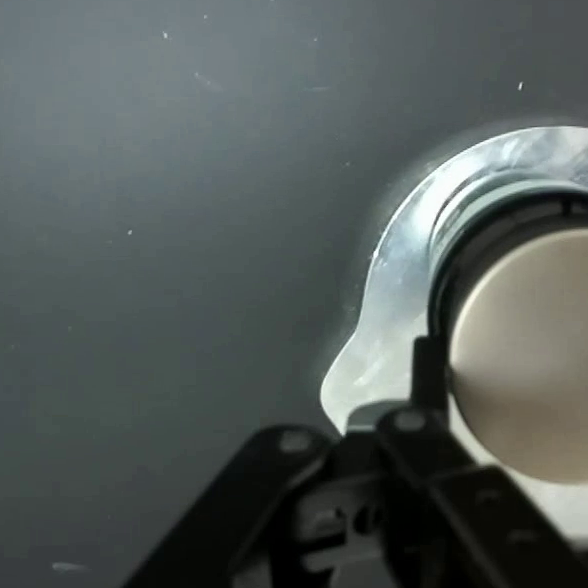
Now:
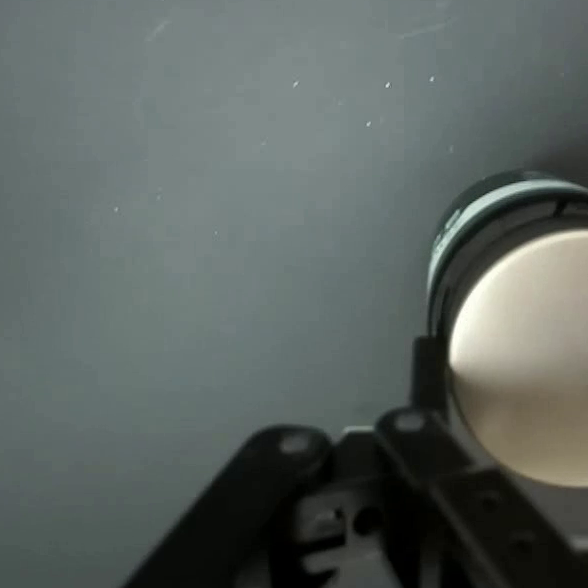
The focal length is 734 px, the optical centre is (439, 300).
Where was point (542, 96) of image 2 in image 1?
out of view
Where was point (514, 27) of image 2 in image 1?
out of view
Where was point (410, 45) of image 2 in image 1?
out of view
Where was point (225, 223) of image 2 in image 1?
out of view
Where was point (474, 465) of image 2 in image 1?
on the gripper
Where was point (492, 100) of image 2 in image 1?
out of view
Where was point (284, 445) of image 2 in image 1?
on the gripper
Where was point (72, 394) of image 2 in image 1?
out of view
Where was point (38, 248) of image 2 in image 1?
out of view
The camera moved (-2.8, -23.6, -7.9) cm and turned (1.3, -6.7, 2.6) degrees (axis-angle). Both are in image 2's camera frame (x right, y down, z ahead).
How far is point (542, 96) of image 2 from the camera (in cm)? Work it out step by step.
Same point in image 1: out of view, so can't triangulate
Depth by eye: about 29.9 cm
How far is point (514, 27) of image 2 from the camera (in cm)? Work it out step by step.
Same point in image 1: out of view, so can't triangulate
Depth by eye: about 29.4 cm
